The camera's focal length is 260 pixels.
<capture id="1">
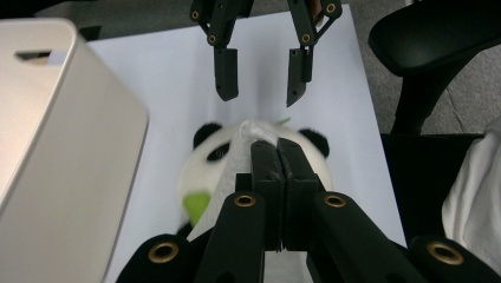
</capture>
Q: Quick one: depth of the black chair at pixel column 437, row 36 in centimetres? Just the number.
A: 30.3
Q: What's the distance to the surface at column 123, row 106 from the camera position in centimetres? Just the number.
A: 29.4
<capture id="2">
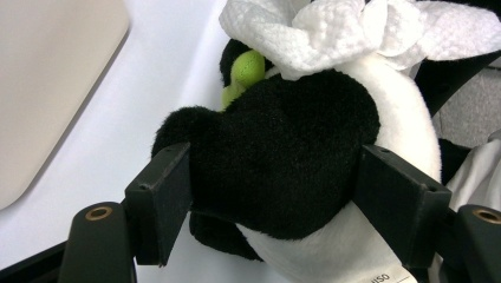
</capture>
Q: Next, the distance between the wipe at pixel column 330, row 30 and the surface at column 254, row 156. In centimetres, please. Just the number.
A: 6.4
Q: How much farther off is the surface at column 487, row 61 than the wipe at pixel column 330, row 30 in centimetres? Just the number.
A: 22.6
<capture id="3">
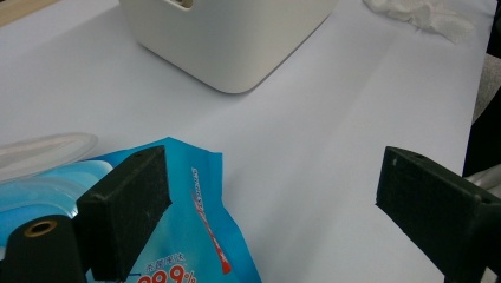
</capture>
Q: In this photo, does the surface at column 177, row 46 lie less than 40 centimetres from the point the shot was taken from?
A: yep
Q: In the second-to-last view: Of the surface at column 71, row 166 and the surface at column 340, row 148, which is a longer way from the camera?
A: surface at column 71, row 166
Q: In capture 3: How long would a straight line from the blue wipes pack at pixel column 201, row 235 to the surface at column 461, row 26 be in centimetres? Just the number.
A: 41.6
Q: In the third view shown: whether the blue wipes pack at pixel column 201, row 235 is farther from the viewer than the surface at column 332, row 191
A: nope
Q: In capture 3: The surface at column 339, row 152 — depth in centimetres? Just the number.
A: 24.1
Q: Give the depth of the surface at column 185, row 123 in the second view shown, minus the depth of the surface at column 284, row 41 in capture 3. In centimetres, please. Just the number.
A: -16.2
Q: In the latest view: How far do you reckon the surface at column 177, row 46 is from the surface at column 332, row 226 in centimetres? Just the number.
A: 21.1
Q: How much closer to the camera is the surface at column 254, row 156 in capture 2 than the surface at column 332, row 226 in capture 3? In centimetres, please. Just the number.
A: 8.8
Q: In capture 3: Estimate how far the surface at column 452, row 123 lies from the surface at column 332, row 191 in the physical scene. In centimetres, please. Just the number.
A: 16.4
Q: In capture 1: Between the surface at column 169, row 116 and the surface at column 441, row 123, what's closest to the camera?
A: surface at column 169, row 116
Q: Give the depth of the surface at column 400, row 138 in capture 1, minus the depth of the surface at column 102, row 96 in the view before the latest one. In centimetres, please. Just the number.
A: 21.2
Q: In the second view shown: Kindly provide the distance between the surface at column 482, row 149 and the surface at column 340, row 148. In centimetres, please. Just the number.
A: 32.3
